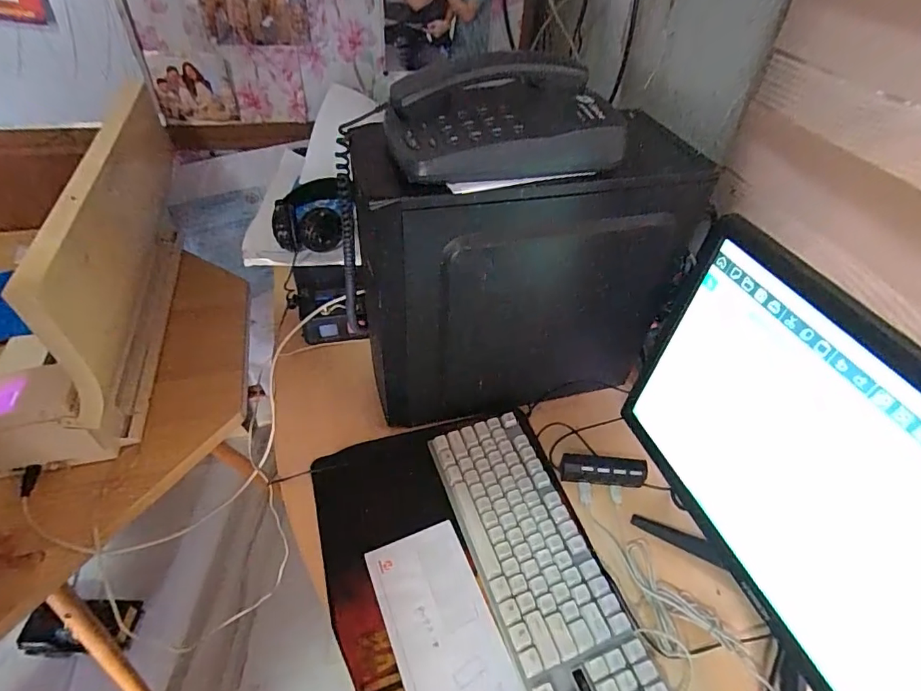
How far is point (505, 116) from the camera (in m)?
0.434
